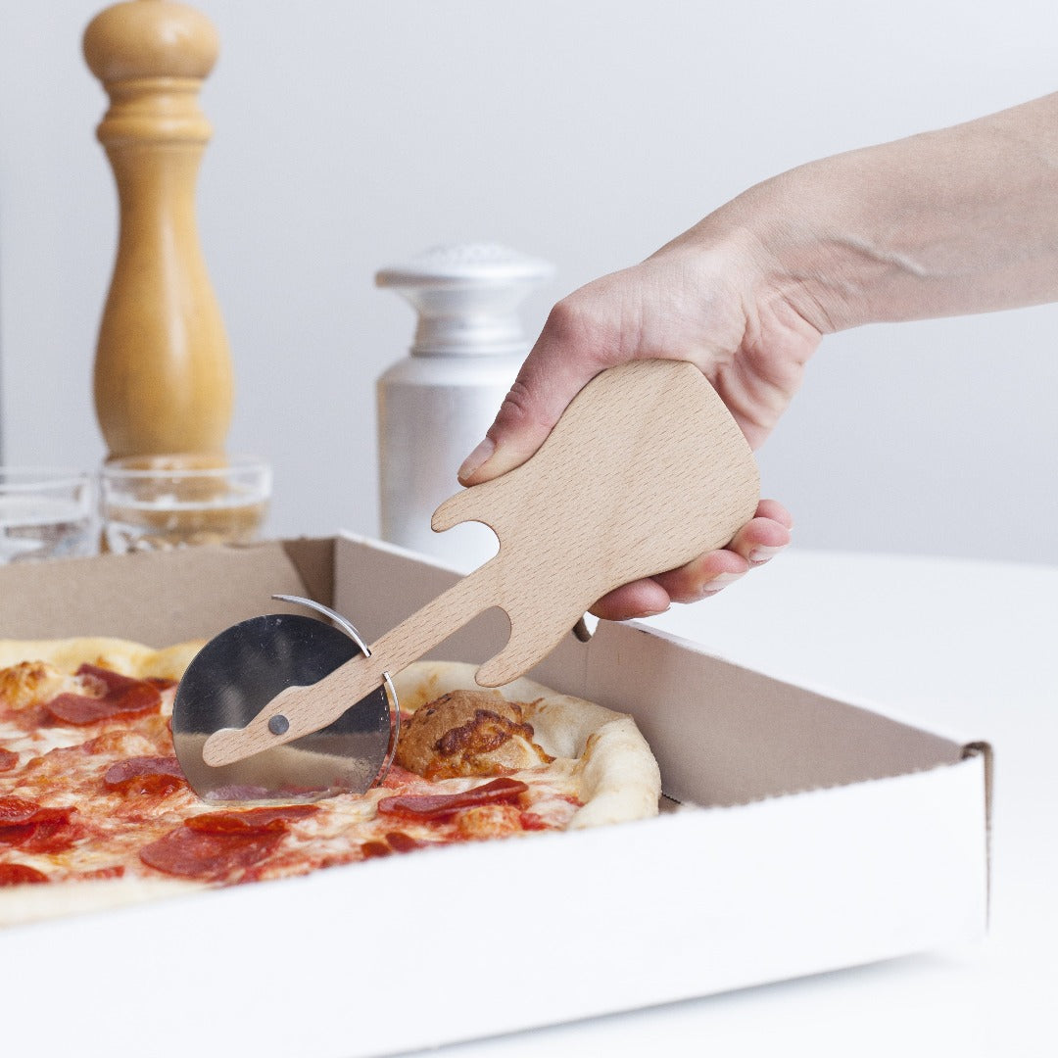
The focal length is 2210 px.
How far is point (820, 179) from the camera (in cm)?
75.4
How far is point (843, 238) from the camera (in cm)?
76.1
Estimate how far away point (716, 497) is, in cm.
69.8
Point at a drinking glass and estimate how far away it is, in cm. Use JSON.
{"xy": [182, 501], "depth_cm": 94.7}
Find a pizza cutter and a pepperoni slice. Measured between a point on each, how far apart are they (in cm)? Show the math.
Pizza cutter: at (542, 576), depth ≈ 68.9 cm
Pepperoni slice: at (451, 800), depth ≈ 66.3 cm
Difference across the image ≈ 7.2 cm
Depth difference = 68.9 - 66.3 = 2.6 cm
Total distance = sqrt(difference across the image^2 + depth difference^2) = sqrt(7.2^2 + 2.6^2) = 7.7 cm
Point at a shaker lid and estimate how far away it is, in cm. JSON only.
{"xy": [467, 298], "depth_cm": 95.5}
